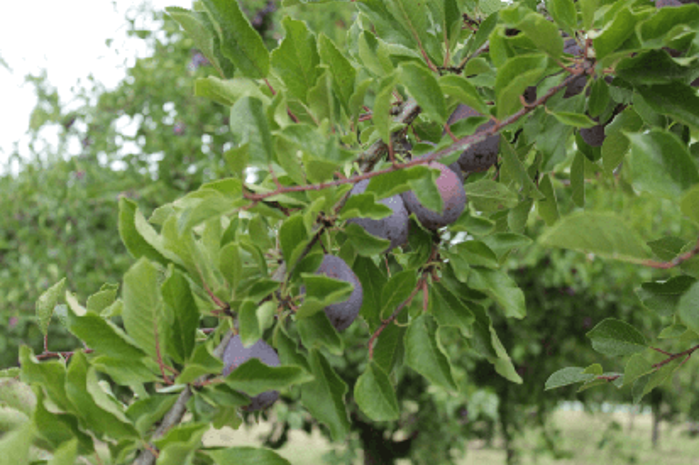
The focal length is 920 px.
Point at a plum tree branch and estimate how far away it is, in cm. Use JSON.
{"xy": [434, 156], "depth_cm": 61.7}
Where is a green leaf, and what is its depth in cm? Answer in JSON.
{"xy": [596, 237], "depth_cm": 52.0}
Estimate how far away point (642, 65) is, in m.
0.63
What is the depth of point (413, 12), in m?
0.68
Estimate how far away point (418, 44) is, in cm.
70.2
